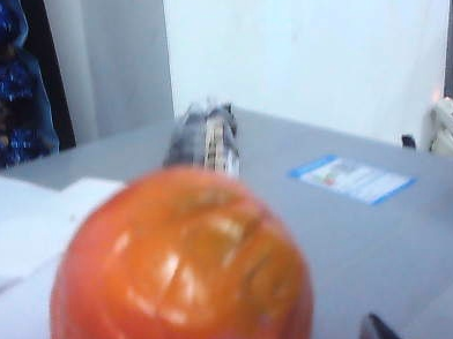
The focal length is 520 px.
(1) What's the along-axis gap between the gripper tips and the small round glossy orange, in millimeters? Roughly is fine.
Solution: 24 mm
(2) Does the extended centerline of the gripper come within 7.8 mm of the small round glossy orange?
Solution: No
